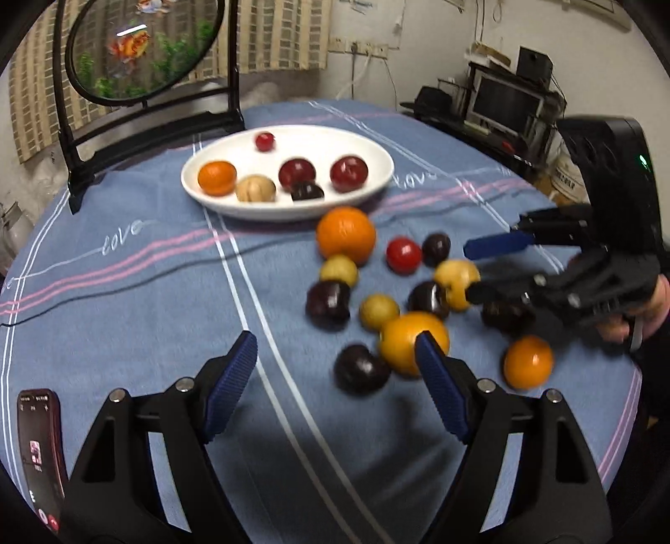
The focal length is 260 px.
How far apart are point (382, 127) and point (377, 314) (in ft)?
1.47

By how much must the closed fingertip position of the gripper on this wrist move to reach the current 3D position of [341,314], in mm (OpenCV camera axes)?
(4, -5, 26)

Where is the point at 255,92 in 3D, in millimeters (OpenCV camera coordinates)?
(-347, -753, 895)

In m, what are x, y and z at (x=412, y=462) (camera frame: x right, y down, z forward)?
(0.041, 0.105, 0.104)

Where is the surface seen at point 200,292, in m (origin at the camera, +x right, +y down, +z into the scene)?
(-0.101, 0.020, 0.175)

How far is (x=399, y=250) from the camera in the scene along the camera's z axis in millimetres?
197

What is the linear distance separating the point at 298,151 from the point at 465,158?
304mm

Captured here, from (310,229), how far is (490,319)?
0.17m

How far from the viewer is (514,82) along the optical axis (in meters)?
0.87

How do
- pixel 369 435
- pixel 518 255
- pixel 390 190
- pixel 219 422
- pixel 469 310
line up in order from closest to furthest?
pixel 219 422 → pixel 369 435 → pixel 469 310 → pixel 518 255 → pixel 390 190

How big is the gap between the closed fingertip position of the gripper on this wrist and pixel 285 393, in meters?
0.05

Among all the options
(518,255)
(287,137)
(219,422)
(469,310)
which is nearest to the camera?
(219,422)

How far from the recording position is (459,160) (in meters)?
0.39

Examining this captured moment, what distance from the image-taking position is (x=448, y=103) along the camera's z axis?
1040mm

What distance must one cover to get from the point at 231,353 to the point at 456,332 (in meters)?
0.15

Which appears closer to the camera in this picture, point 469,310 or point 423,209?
point 469,310

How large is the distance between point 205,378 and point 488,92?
172.1 centimetres

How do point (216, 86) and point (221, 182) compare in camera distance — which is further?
point (216, 86)

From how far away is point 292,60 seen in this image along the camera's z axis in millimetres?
743

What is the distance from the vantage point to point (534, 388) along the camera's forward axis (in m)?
0.13

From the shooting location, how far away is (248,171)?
0.30 m

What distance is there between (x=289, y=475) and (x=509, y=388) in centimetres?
15.1

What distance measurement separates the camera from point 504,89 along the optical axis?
95.6 cm

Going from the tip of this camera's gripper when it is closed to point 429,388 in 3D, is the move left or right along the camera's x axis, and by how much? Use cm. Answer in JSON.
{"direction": "right", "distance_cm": 4.0}

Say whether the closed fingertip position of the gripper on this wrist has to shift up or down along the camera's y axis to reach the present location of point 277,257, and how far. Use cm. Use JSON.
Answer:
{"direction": "up", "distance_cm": 4.2}

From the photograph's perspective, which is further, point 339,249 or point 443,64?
point 443,64

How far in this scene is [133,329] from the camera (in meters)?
0.14
